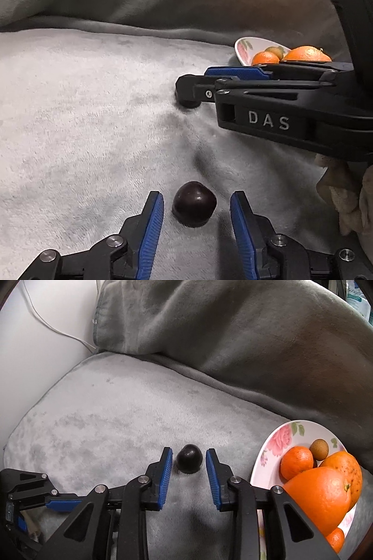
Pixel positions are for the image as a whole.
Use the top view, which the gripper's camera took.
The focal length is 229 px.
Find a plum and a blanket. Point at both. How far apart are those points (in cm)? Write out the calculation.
Plum: pixel (193, 204), depth ≈ 11.9 cm
Blanket: pixel (34, 152), depth ≈ 11.9 cm
Offset across the image ≈ 10.5 cm
Depth offset = 11.9 − 11.9 = 0.0 cm
Total distance = √(offset across the image² + depth offset²) = √(10.5² + 0.0²) = 10.5 cm
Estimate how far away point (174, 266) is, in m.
0.11
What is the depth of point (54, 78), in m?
0.16
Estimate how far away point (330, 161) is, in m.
0.12
